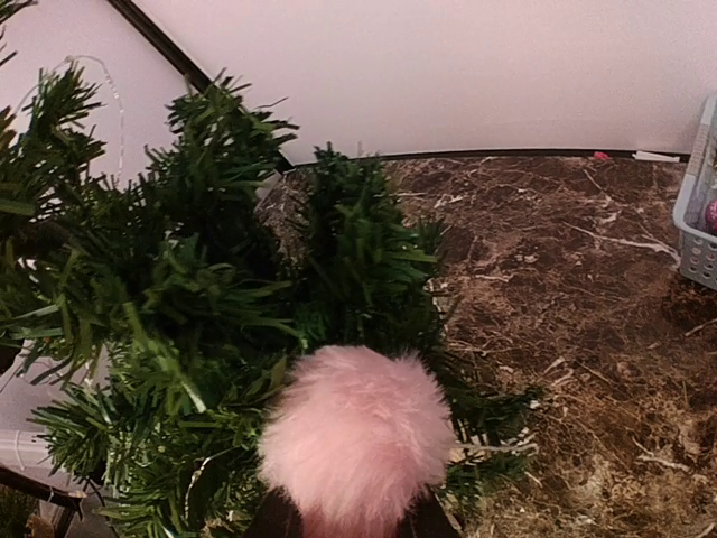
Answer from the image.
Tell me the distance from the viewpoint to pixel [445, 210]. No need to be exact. It's 21 in away.
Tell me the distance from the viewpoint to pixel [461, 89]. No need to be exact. It's 19 in away.
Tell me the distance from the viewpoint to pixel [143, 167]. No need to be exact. It's 29 in away.
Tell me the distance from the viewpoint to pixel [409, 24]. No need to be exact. It's 17 in away.
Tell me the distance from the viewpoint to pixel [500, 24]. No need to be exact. It's 14 in away.
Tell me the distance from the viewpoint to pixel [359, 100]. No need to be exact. It's 24 in away.
